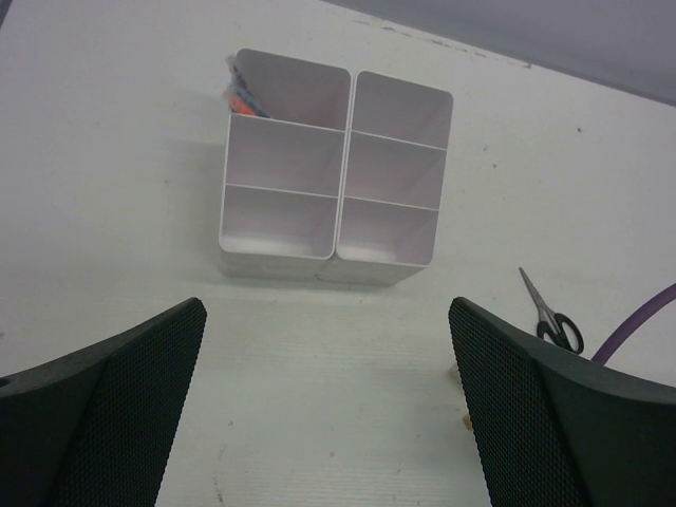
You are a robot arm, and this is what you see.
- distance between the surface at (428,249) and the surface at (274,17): 36 cm.
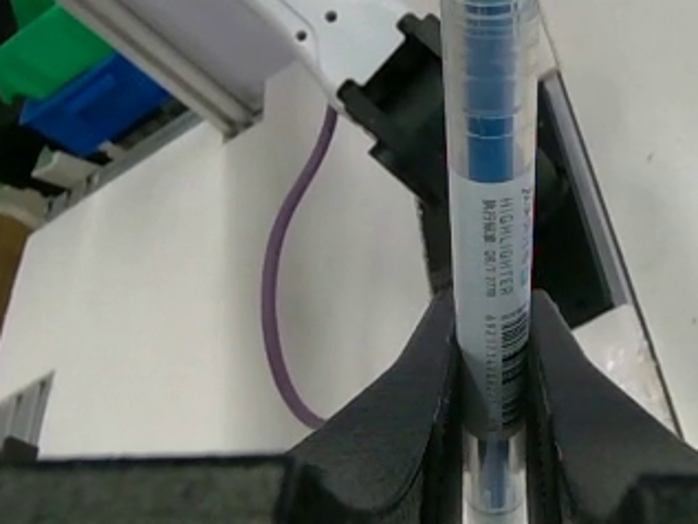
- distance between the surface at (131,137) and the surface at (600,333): 79 cm.
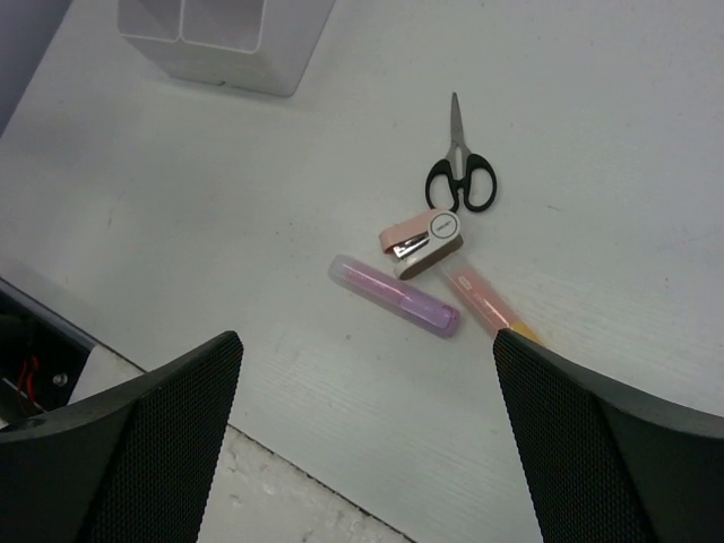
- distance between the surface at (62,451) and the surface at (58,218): 57 cm.
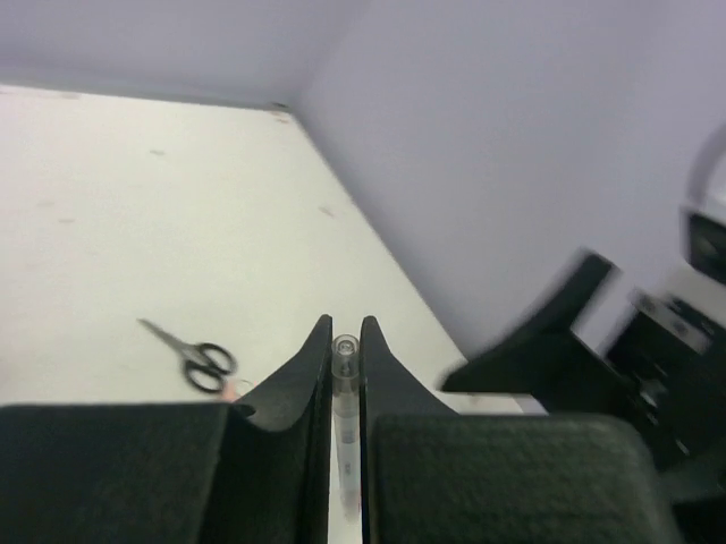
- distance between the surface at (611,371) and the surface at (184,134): 69 cm.
